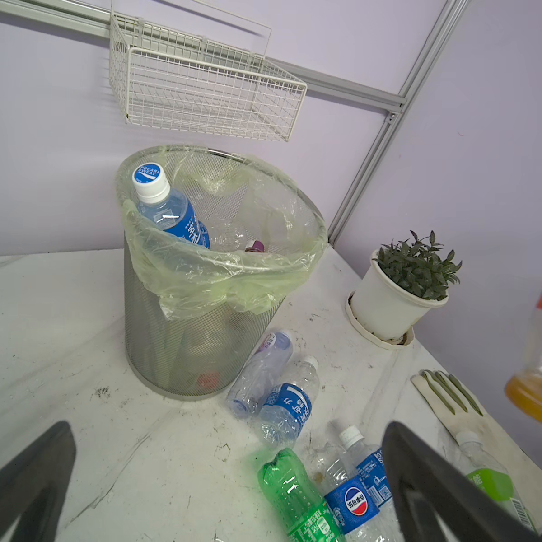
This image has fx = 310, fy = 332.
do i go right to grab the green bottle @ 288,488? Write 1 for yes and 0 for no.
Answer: 1
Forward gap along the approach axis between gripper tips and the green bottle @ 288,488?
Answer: 16.1 centimeters
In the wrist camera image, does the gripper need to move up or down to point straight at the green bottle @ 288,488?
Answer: down
